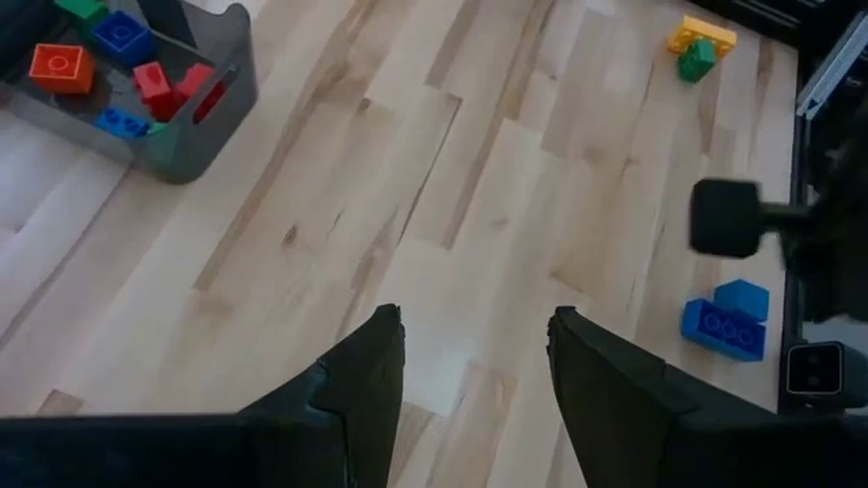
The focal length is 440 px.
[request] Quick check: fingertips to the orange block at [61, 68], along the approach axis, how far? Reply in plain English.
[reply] Counting only the direction the gripper points, the orange block at [61, 68] is ahead of the jaw tips by 0.28 m.
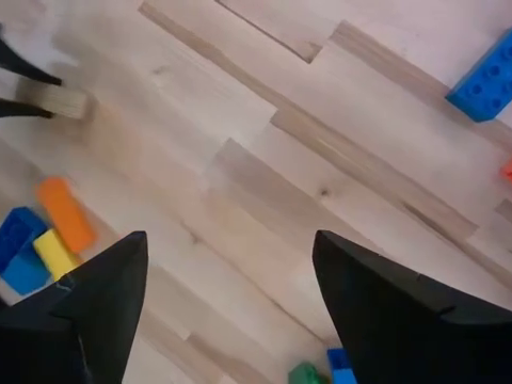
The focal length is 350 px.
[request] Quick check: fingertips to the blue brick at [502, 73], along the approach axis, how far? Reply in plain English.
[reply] Counting only the direction the gripper points, the blue brick at [502, 73] is ahead of the jaw tips by 0.16 m.
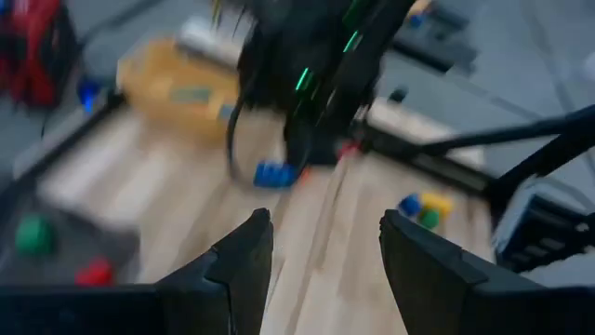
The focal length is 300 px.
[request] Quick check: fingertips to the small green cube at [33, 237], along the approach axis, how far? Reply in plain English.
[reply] Counting only the direction the gripper points, the small green cube at [33, 237] is ahead of the jaw tips by 0.20 m.
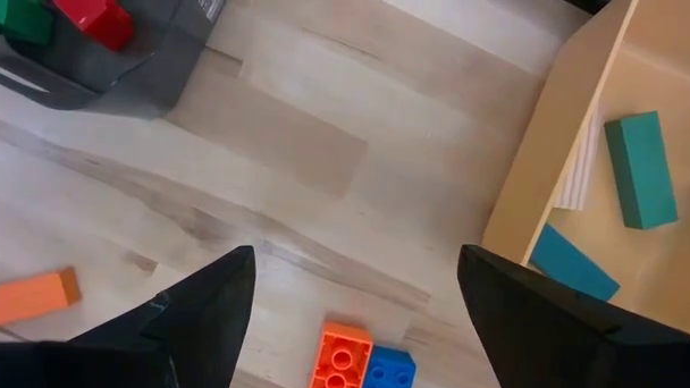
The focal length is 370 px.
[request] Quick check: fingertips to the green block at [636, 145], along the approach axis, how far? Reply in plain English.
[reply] Counting only the direction the gripper points, the green block at [636, 145] is ahead of the jaw tips by 0.13 m.
